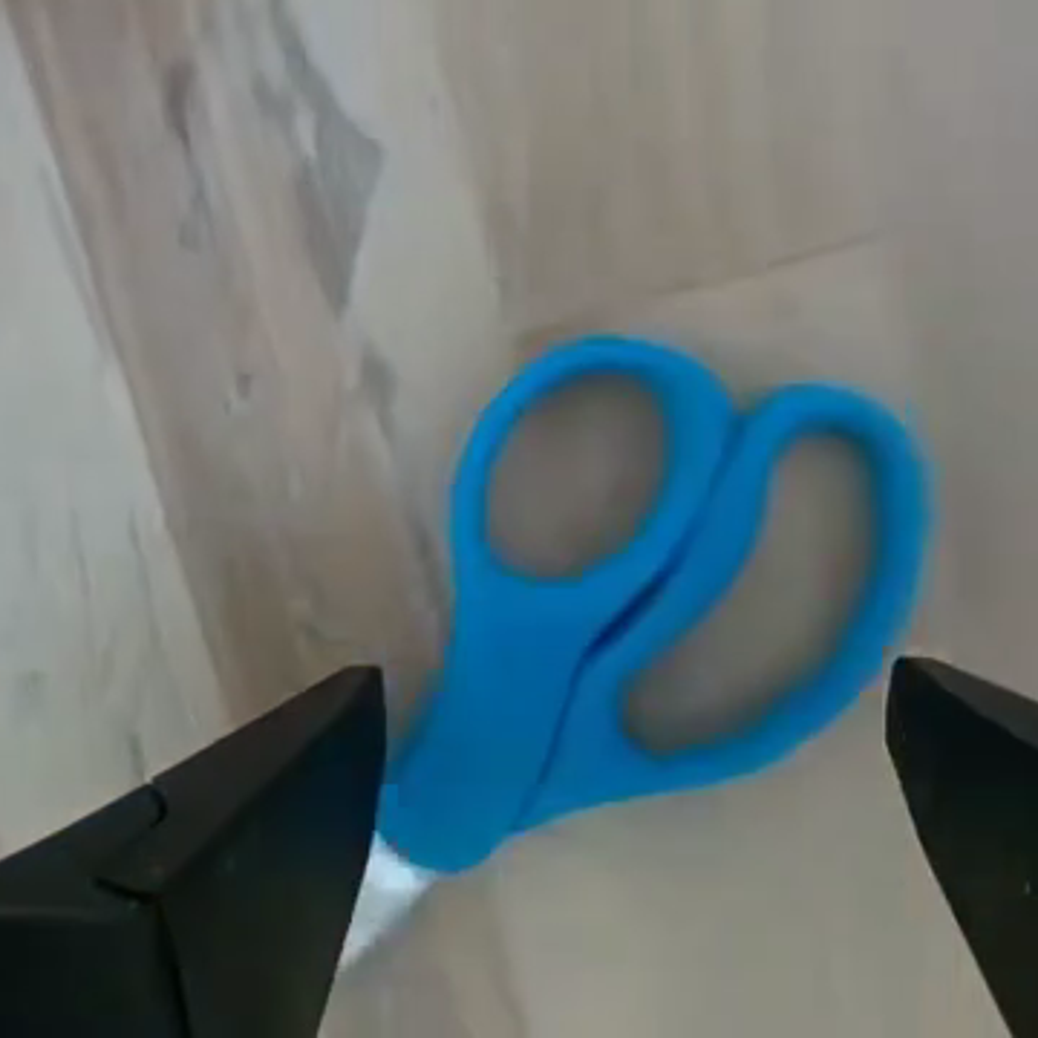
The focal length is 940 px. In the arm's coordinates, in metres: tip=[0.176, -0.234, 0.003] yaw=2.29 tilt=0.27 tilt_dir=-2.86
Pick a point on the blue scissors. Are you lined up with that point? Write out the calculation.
Blue scissors: at (520, 753)
Spot straight below the gripper: (618, 676)
Error right in the picture: about -0.013 m
Error up in the picture: about -0.010 m
Picture right, in the arm's axes = (cos(yaw), sin(yaw)) = (cos(2.29), sin(2.29)) = (-0.659, 0.752)
Picture up, in the arm's axes = (-sin(yaw), cos(yaw)) = (-0.752, -0.659)
Move = error right * picture right + error up * picture up = -0.013 * (-0.659, 0.752) + (-0.010) * (-0.752, -0.659) = (0.016, -0.003) m
Target = tip + move = (0.176, -0.234) + (0.016, -0.003) = (0.192, -0.237) m
Distance to move = sqrt(0.016^2 + (-0.003)^2) = 0.016 m
Lined up (within 0.02 m)? 0.016 < 0.02, so yes
